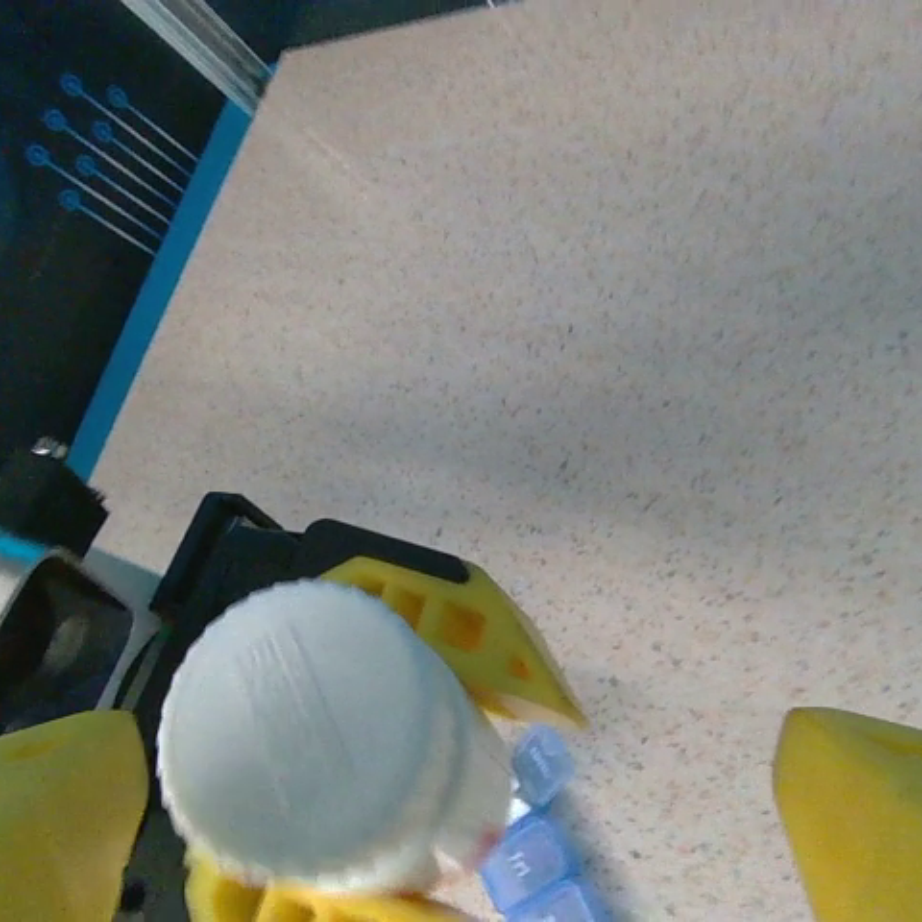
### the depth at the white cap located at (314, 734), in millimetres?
Somewhere near 105 millimetres.

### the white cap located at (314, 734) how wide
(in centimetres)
The white cap located at (314, 734): about 4.4 centimetres.

